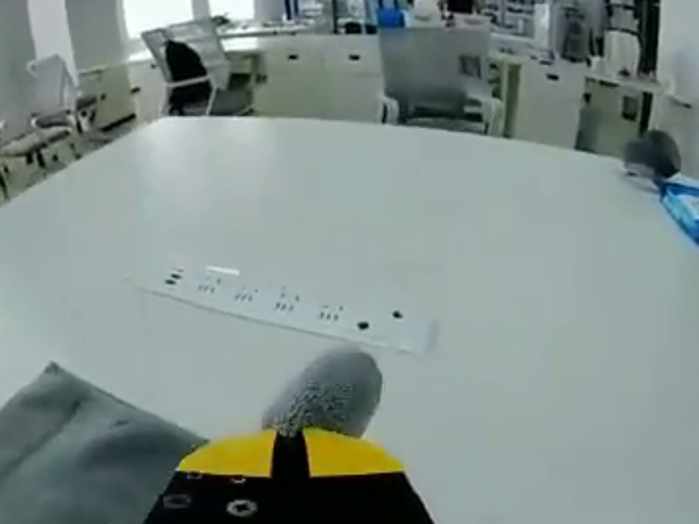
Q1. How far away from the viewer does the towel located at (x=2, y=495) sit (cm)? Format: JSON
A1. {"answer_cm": 17.9}

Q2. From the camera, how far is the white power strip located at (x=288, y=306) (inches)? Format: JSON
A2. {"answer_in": 14.8}

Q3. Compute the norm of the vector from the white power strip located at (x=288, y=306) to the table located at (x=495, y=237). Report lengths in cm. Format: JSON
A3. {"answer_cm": 26.2}

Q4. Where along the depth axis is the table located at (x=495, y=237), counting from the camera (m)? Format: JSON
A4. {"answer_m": 0.481}

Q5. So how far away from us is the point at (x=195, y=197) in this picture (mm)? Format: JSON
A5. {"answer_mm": 564}

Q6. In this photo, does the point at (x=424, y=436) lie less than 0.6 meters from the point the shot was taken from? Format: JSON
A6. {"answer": true}

